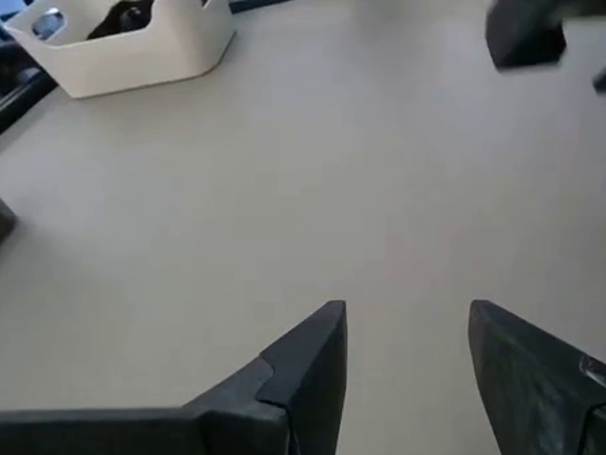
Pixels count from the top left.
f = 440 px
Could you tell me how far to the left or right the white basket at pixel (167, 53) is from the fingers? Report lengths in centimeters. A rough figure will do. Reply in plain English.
Lining my fingers up with the white basket at pixel (167, 53) takes a sideways move of 21 centimeters to the left.
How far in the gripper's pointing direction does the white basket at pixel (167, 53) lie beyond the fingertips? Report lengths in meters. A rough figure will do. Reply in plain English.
Along the tool axis, the white basket at pixel (167, 53) sits beyond the tool tip by 0.37 meters.
